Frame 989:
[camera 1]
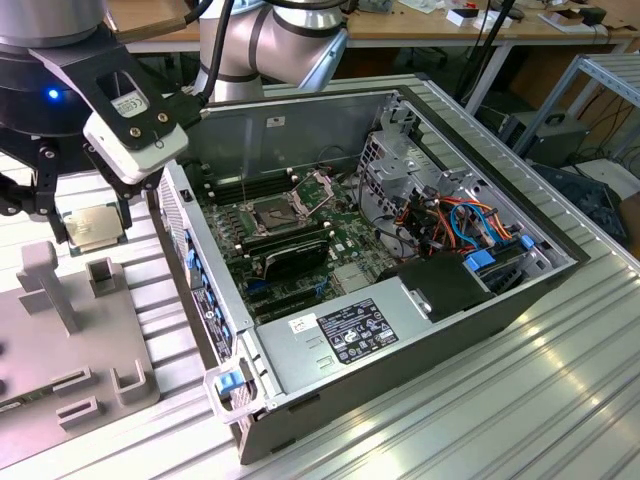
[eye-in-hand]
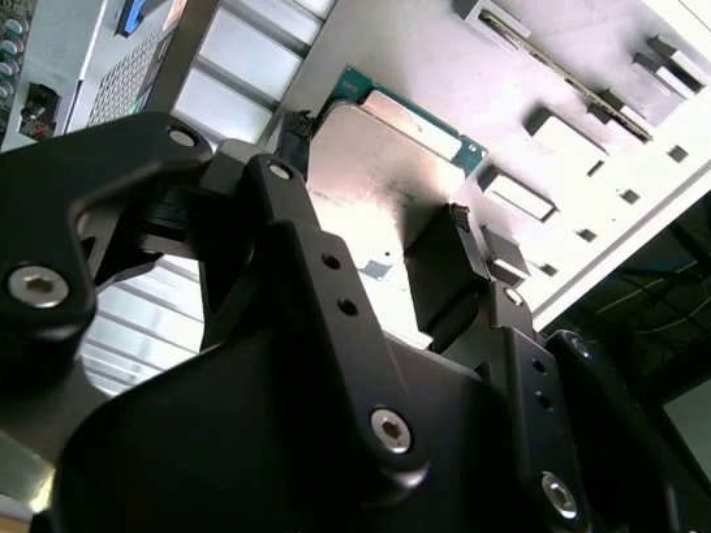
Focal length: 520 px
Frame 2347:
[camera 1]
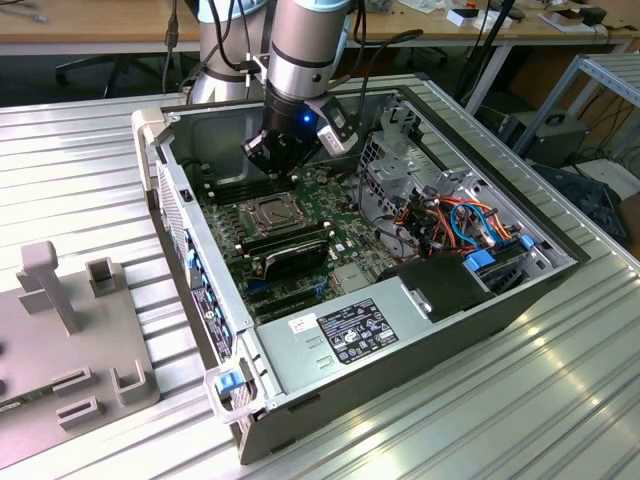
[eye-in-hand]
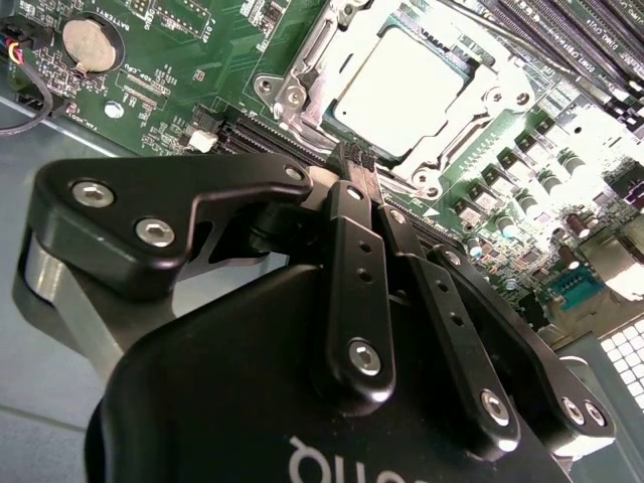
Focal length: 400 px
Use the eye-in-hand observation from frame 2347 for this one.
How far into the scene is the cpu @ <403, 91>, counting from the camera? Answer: Its depth is about 163 mm.
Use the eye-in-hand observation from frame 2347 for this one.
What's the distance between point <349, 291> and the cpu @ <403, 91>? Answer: roughly 112 mm
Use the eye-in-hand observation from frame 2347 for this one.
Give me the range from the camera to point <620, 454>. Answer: The camera is 173 mm from point <620, 454>.
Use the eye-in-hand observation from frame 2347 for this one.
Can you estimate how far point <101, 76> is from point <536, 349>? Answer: Estimated: 193 mm.
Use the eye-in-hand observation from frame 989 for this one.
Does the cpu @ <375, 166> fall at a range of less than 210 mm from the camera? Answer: Yes.
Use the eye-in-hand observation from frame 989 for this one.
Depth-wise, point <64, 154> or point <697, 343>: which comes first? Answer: Should be point <64, 154>.
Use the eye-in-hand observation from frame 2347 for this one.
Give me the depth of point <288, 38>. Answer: Roughly 159 mm from the viewpoint.
